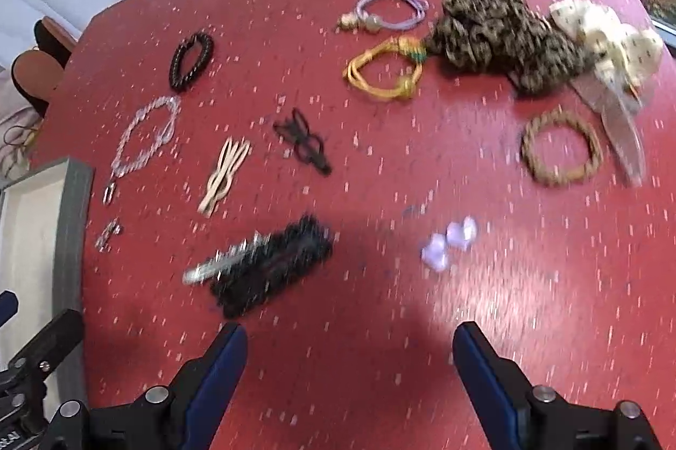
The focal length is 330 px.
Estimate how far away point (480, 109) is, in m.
0.186
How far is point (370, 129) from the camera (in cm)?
19.7
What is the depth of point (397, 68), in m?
0.201
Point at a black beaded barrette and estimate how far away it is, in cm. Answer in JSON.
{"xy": [275, 264], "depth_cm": 18.8}
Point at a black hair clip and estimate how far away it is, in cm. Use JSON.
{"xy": [308, 145], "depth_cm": 20.0}
